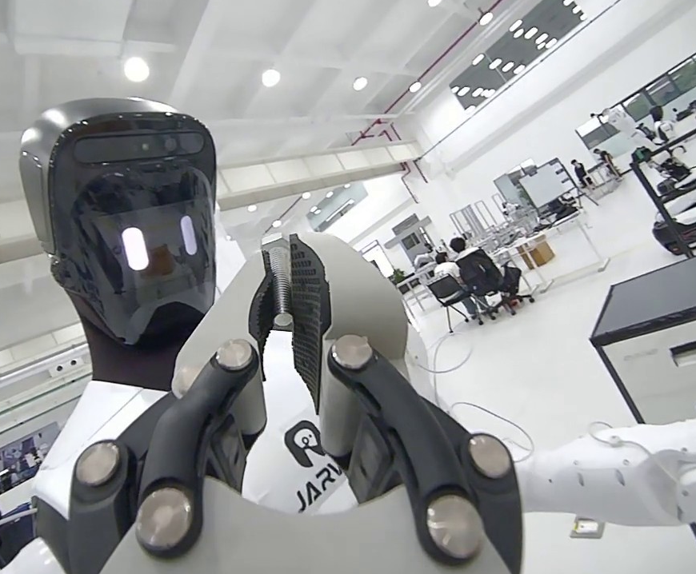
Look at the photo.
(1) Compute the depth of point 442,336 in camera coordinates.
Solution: From the look of it, point 442,336 is 4.94 m from the camera.
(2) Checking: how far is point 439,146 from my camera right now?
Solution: The distance between the lens and point 439,146 is 7.63 m.
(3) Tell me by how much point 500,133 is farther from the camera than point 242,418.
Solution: With point 242,418 set to zero depth, point 500,133 sits at 6.75 m.
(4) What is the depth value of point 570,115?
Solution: From where the picture was taken, point 570,115 is about 6.02 m away.
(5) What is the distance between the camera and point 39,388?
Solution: From where the picture was taken, point 39,388 is about 5.23 m away.
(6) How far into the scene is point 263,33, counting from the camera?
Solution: Point 263,33 is at a depth of 4.21 m.
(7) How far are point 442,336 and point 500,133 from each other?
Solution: distance from point 442,336 to point 500,133 is roughly 4.16 m
